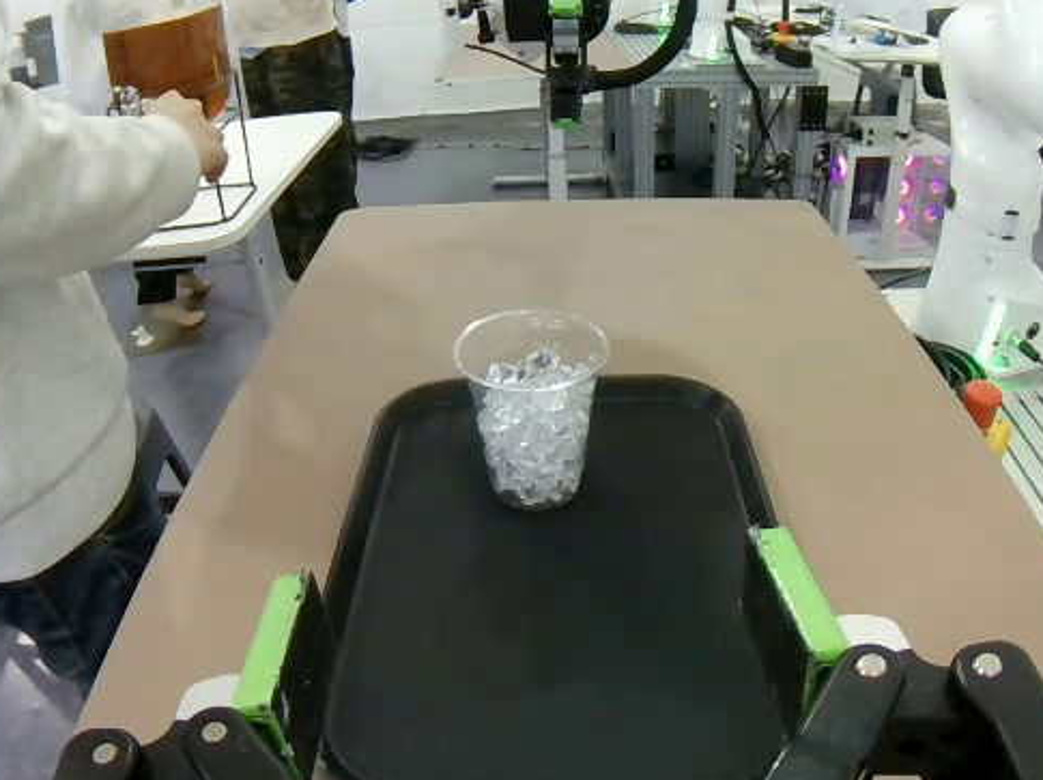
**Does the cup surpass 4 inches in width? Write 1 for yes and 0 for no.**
0

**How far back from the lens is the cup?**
The cup sits about 17.0 inches away.

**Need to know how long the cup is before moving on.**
Somewhere around 4.7 inches.

